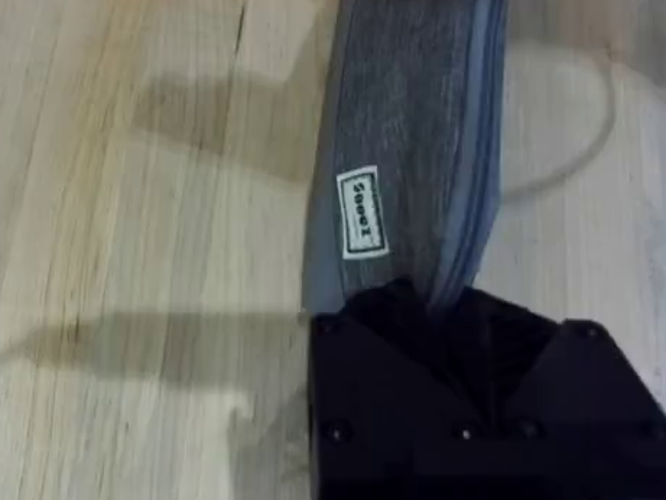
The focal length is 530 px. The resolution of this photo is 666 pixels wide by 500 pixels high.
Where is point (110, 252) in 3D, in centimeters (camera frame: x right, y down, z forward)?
(-10.5, 0.1, 24.3)

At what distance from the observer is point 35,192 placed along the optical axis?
0.24 metres

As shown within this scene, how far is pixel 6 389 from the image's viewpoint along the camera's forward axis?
22.2 cm

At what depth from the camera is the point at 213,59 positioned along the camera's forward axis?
0.896 ft

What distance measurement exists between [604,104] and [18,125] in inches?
12.29

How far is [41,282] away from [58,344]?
3.0 centimetres

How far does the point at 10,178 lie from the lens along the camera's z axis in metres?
0.24

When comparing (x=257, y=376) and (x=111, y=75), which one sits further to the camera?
(x=111, y=75)

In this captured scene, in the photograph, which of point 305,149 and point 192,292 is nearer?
point 192,292

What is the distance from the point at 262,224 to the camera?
258 millimetres

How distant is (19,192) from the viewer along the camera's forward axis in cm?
24.2

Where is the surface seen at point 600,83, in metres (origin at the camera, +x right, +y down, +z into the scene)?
(0.151, -0.094, 0.309)

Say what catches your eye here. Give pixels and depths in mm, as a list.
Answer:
- fabric (409, 205): 200 mm
- small white label (361, 213): 214 mm

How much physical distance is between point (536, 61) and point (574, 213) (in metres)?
0.09

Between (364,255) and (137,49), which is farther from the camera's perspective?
(137,49)

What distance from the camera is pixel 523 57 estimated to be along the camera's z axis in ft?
1.00

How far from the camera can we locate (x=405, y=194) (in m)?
0.20

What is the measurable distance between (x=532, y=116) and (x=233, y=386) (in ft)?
0.70
